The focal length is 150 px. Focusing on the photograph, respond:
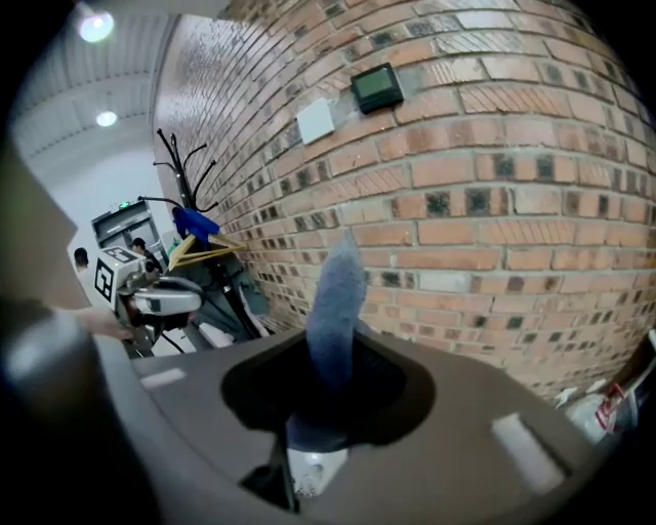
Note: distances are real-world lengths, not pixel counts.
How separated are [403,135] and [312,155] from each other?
0.713 feet

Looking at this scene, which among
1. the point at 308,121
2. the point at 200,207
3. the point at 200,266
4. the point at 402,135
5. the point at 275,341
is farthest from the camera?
the point at 200,207

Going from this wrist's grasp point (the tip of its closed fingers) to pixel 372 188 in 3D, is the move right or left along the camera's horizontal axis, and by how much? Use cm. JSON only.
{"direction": "right", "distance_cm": 10.3}

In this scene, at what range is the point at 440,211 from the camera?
25.4 centimetres

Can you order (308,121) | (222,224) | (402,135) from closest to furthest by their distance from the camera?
(402,135) → (308,121) → (222,224)

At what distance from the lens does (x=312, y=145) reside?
33.2 centimetres

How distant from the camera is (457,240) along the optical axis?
0.255 meters

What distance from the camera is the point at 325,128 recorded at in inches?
11.47

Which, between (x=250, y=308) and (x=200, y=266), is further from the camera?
(x=250, y=308)

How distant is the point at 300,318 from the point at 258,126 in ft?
2.788

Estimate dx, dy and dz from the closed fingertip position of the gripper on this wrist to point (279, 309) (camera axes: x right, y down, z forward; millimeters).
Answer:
(-289, 262, 793)

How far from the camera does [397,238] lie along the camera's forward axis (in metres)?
0.329

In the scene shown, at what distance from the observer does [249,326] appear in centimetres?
76.2

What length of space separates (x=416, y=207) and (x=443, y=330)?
0.351 metres

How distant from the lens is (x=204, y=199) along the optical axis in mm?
903

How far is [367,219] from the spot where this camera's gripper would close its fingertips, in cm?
29.9

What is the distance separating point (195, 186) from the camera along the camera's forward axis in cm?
92.7

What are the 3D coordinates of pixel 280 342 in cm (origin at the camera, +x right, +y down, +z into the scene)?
(-2.4, 4.2, 7.0)

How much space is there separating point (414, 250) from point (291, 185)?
374 millimetres

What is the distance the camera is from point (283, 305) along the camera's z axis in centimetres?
83.5

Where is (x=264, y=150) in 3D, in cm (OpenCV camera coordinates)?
(-20.0, -34.4, 41.6)

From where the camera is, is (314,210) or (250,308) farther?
(250,308)

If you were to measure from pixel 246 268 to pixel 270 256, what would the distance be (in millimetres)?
353

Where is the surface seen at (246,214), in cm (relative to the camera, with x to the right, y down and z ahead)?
(-36.5, -19.4, 63.7)

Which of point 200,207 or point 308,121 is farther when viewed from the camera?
point 200,207

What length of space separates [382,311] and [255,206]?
1.970ft

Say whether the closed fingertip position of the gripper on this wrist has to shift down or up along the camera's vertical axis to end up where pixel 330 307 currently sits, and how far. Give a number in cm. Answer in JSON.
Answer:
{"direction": "up", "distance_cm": 2.4}
